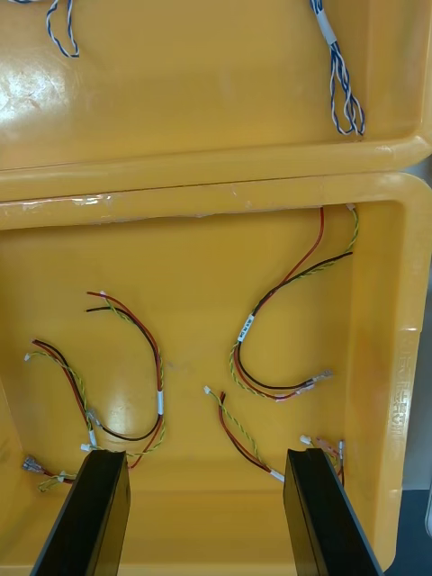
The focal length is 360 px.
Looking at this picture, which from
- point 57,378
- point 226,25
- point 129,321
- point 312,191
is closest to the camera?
point 312,191

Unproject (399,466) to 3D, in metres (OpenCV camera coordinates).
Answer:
(0.132, 0.124, 0.243)

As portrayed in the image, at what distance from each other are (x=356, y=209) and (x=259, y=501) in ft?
0.899

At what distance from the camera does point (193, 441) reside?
0.321m

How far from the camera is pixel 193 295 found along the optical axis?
0.911 feet

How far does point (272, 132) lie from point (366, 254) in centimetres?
10.6

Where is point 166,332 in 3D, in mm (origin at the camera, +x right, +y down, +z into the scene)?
(-33, 36, 289)

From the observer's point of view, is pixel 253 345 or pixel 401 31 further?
pixel 253 345

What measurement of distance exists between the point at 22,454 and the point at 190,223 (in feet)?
0.896

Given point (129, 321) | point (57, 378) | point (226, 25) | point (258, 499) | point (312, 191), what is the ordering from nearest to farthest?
point (312, 191) → point (226, 25) → point (129, 321) → point (57, 378) → point (258, 499)

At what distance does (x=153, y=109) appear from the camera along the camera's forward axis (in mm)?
237

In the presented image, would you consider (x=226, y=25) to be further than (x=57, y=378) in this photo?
No

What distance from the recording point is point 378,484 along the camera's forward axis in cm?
25.0

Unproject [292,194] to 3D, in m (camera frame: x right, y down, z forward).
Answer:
(0.044, -0.049, 0.188)

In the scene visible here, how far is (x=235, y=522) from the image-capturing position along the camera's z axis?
0.314 metres

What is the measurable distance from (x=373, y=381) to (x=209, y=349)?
0.124 metres

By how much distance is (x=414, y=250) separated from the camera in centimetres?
19.8

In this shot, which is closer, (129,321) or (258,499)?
(129,321)

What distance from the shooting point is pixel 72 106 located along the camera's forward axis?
239 millimetres

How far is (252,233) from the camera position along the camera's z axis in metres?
0.260

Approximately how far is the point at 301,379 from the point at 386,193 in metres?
0.168

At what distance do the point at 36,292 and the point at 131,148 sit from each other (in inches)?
5.34

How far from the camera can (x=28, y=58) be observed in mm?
230
